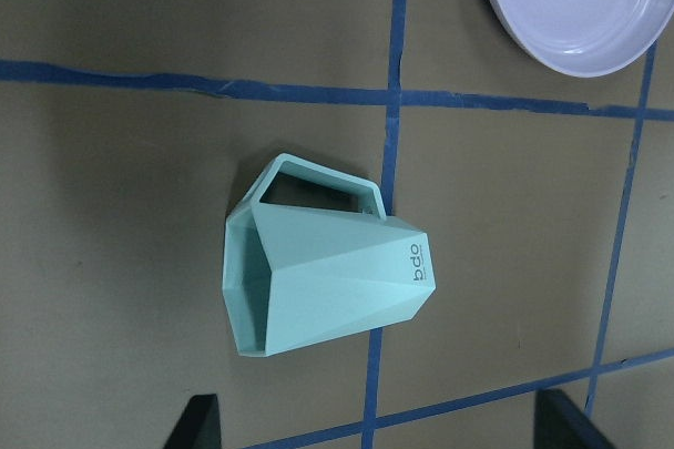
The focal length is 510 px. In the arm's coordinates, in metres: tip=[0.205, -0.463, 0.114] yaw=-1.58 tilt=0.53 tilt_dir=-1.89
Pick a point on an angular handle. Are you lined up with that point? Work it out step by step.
Angular handle: at (285, 163)
Going straight down, the gripper lands at: (233, 267)
Error right in the picture ≈ 0.026 m
Error up in the picture ≈ 0.056 m
Picture right, in the arm's axes = (cos(yaw), sin(yaw)) = (cos(-1.58), sin(-1.58)) = (-0.009, -1.000)
Picture up, in the arm's axes = (-sin(yaw), cos(yaw)) = (1.000, -0.009)
Move = error right × picture right + error up × picture up = 0.026 × (-0.009, -1.000) + 0.056 × (1.000, -0.009) = (0.056, -0.027) m
New position = tip + move = (0.205, -0.463) + (0.056, -0.027) = (0.261, -0.490) m
Distance to move = √(0.056² + (-0.027)²) = 0.062 m
Lined up (within 0.02 m)? 0.062 ≥ 0.02, so no
